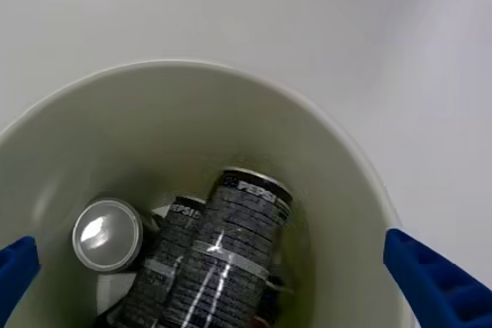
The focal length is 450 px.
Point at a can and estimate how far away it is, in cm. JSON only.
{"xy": [216, 294], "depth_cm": 25.7}
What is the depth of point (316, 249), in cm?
28.1
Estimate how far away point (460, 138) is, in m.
0.47
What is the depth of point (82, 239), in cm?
30.7
